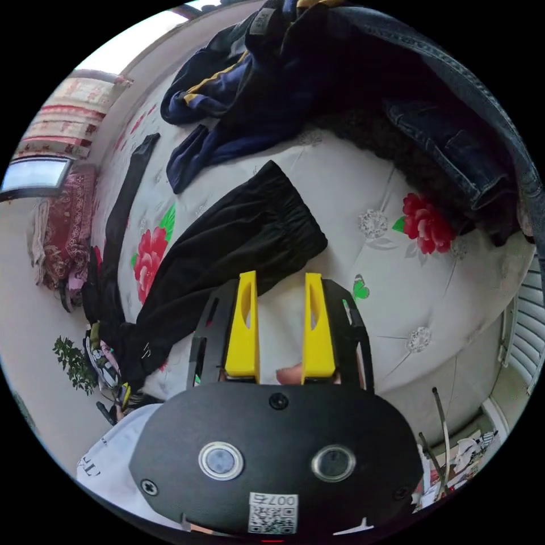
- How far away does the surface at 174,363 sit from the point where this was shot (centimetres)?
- 30.1 centimetres from the camera.
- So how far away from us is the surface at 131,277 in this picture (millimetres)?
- That's 358 millimetres.
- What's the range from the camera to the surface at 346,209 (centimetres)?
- Approximately 16.1 centimetres.
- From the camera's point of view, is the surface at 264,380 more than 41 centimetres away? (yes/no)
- No.
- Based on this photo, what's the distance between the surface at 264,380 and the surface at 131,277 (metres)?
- It comes to 0.459 metres.
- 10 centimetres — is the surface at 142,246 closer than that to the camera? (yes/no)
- No.
